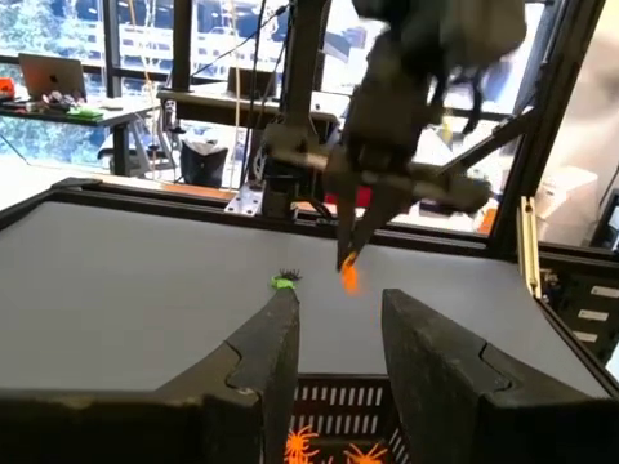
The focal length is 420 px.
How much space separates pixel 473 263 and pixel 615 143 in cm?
299.2

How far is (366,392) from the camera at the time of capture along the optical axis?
0.299 metres

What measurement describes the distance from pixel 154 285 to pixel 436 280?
0.371m

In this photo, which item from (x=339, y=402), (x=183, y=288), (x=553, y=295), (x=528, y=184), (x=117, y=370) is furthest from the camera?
(x=553, y=295)

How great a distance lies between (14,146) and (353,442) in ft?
11.880

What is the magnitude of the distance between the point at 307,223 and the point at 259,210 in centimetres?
8.2

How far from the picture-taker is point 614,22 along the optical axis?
267.8cm

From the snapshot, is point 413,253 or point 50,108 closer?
point 413,253

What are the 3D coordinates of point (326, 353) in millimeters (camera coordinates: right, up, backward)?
(17, -119, -407)

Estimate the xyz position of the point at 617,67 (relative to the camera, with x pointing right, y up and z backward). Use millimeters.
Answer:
(1977, 1058, -2763)

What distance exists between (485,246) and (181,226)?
1.578 ft

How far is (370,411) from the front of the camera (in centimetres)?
30.3

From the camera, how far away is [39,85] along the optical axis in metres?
1.944

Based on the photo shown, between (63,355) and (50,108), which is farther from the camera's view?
(50,108)

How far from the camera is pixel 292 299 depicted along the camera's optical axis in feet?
0.313

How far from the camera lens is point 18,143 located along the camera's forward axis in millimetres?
3065

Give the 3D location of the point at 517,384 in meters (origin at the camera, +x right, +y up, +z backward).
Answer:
(0.029, -0.021, -0.059)

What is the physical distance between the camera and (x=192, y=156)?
293.4 cm

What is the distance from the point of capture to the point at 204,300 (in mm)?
460

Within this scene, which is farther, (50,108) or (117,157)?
(117,157)

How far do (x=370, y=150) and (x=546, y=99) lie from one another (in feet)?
1.295

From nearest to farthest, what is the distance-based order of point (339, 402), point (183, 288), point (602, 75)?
point (339, 402) < point (183, 288) < point (602, 75)

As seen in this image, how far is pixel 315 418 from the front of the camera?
0.982ft
